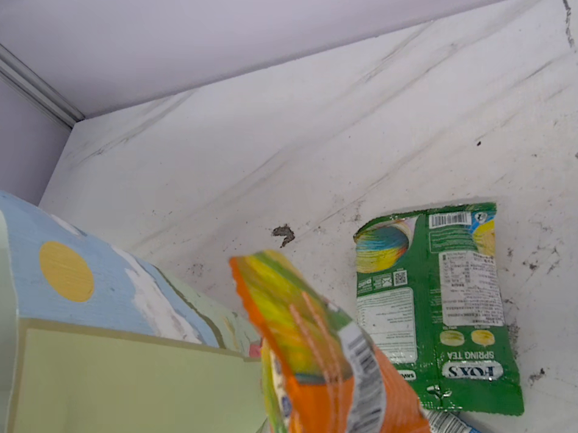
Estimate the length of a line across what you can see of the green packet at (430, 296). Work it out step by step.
Physical size ≈ 16.1 cm
Edge pixels: (419, 210), (446, 409)
Size in the image = sqrt((446 - 419)^2 + (409 - 210)^2) = 201 px
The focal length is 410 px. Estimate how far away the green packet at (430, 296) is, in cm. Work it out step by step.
Distance from the camera = focal length * physical size / size in the image = 410 * 16.1 / 201 = 32.8 cm
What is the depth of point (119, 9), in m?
0.612
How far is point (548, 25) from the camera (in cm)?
44.5
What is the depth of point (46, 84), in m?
0.776
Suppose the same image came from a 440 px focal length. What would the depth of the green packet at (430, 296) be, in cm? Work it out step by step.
Distance from the camera = focal length * physical size / size in the image = 440 * 16.1 / 201 = 35.2 cm
